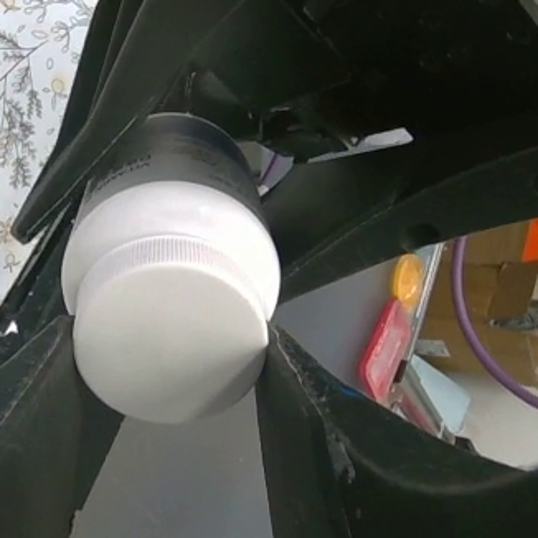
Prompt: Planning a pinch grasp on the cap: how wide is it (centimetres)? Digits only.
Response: 3.8

